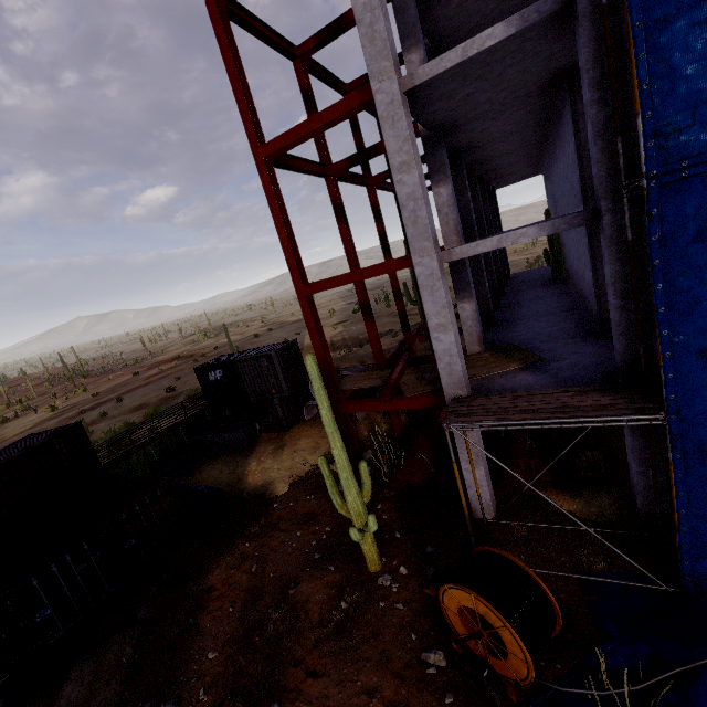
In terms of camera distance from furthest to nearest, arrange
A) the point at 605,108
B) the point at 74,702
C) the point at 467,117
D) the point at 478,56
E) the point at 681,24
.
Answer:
the point at 467,117, the point at 74,702, the point at 478,56, the point at 605,108, the point at 681,24

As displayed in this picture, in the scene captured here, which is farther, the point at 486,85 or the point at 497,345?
the point at 497,345

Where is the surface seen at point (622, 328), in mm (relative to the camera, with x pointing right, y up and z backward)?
(5752, 531, -7559)

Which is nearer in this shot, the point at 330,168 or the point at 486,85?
the point at 486,85

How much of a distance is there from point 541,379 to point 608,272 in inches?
127

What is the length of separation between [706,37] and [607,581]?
970 cm

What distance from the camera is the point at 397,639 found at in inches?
310

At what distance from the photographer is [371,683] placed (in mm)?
7141

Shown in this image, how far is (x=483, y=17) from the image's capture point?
13.1m

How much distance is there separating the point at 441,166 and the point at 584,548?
459 inches

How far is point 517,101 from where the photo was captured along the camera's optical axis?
1091 cm

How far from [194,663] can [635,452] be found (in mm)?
11687

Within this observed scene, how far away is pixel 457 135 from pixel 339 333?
55875 millimetres

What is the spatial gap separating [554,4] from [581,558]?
11.6 m

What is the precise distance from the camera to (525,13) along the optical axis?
6.88m

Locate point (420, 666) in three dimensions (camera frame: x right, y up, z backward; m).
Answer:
(1.36, -6.38, -7.21)

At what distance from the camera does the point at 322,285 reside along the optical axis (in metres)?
10.5

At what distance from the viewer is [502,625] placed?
5820 millimetres

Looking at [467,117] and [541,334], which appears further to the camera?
[541,334]

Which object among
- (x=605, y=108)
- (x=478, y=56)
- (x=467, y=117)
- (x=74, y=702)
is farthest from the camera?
(x=467, y=117)

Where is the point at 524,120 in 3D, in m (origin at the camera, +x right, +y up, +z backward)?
(6.38, 8.69, -13.21)

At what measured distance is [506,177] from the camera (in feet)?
85.9

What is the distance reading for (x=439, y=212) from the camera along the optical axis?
1210 cm
